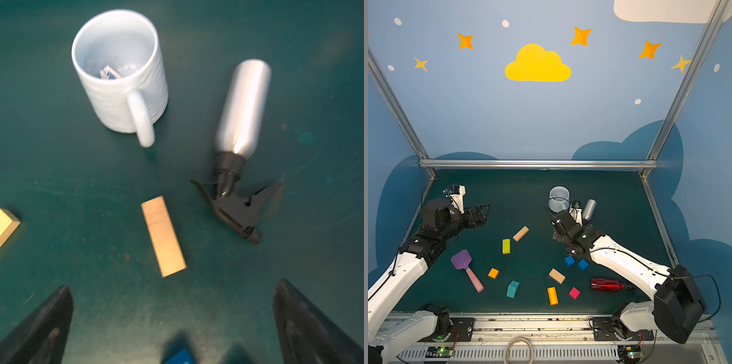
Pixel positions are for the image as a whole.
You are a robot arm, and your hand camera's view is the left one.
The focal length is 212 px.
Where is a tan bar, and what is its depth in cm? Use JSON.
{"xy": [163, 236], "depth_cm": 22.5}
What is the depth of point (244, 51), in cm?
31.5
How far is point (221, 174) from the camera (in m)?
0.227
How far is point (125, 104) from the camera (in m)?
0.228
